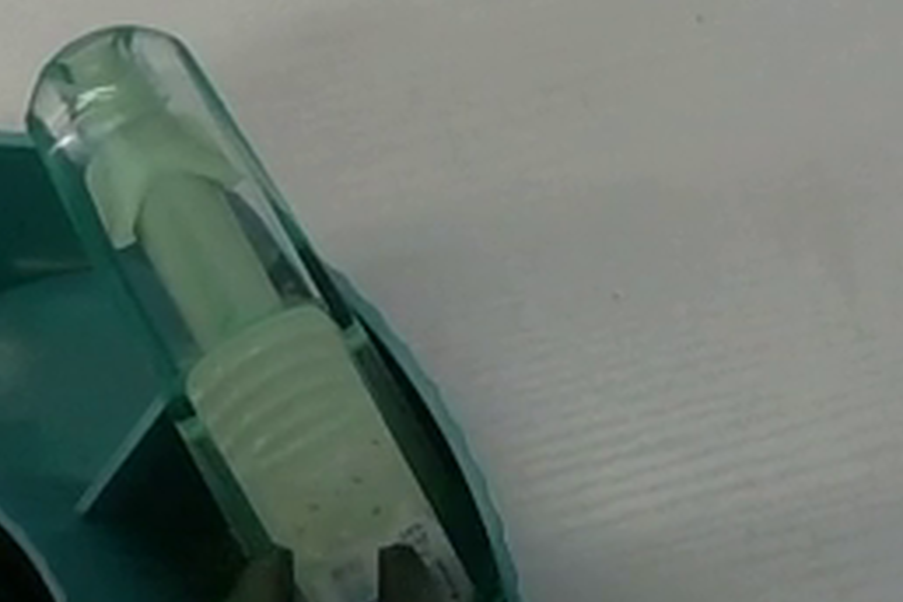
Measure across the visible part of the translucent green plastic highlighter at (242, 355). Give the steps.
Real size ≈ 2.1 cm
Edge pixels: (173, 391), (341, 304)
Size in the image = √((341 - 173)² + (391 - 304)²) = 189 px
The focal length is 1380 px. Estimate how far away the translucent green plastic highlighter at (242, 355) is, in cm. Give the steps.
Distance from the camera = focal length × real size / size in the image = 1380 × 2.1 / 189 = 15.3 cm
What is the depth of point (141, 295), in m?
0.152
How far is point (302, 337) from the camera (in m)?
0.146
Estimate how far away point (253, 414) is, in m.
0.145
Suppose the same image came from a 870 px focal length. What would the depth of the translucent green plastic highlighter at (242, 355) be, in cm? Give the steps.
Distance from the camera = focal length × real size / size in the image = 870 × 2.1 / 189 = 9.7 cm
